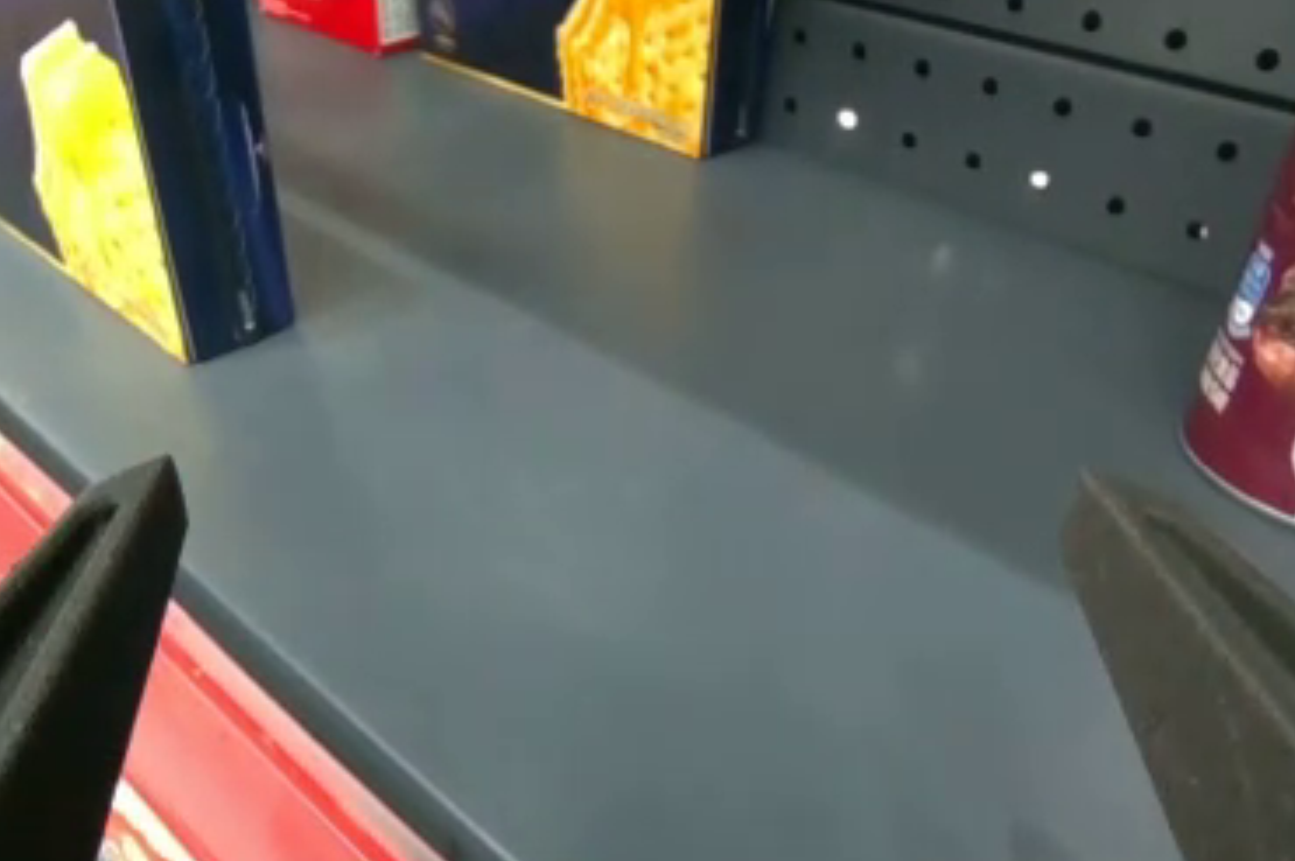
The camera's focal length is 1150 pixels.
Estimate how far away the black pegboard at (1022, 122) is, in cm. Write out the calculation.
Physical size ≈ 5.5 cm
Opposite edges: (999, 219), (1040, 52)
Size in pixels = √((1040 - 999)² + (219 - 52)²) = 172 px
Distance from the camera = focal length × physical size / size in pixels = 1150 × 5.5 / 172 = 36.8 cm
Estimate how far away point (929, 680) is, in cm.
24.1
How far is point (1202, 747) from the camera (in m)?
0.101
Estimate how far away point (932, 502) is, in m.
0.286
